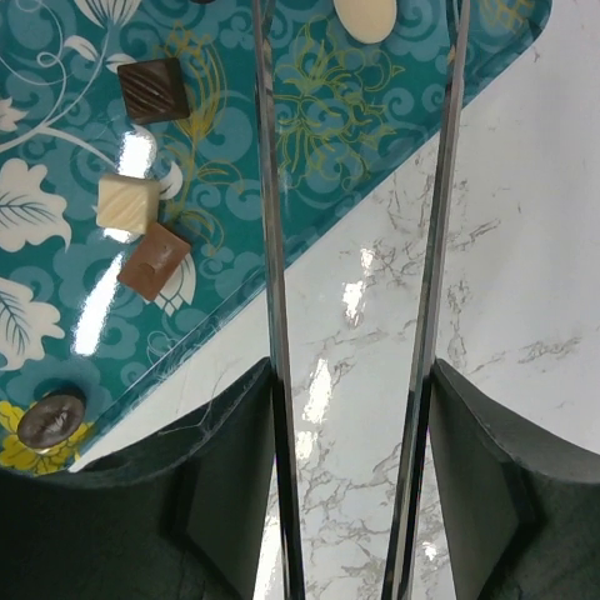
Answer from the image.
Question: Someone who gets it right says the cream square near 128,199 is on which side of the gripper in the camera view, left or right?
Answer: left

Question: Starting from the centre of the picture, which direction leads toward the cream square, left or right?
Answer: left

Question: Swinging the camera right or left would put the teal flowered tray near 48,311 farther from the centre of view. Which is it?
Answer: right

